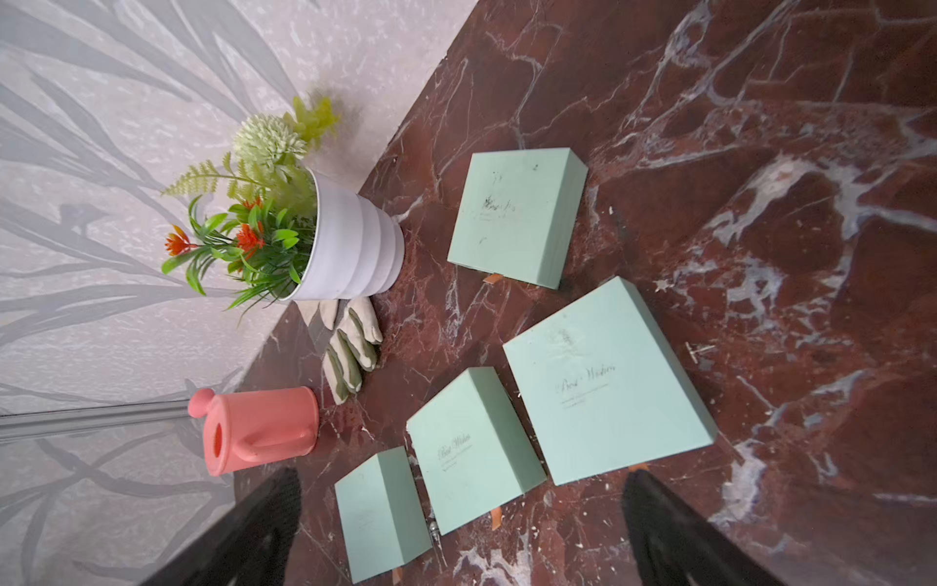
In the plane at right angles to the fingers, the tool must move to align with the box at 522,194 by 46 mm to the right and 40 mm up.
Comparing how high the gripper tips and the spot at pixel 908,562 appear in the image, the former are higher.
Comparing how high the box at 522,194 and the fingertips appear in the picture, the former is higher.
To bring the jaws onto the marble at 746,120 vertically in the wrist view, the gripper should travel 87 mm up.
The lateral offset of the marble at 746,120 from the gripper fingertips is 169 mm to the right.
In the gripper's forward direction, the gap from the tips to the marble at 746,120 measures 155 mm.
